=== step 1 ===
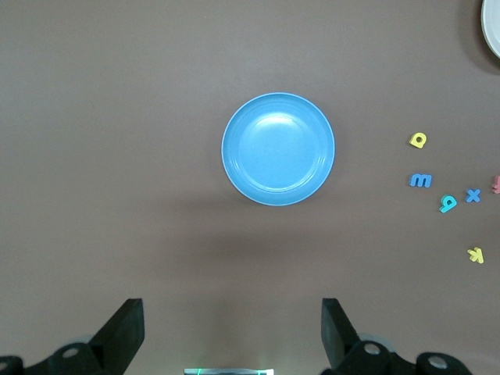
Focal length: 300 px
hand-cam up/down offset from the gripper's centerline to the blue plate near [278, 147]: 105 millimeters up.
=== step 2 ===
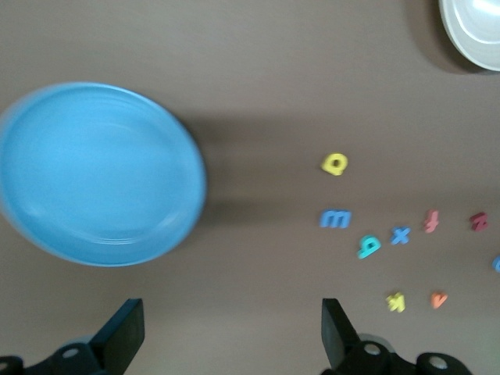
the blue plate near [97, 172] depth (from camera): 317 millimeters.
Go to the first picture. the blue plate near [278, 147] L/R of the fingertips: Right.
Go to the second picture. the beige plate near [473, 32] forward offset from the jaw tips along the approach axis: 182 millimeters.
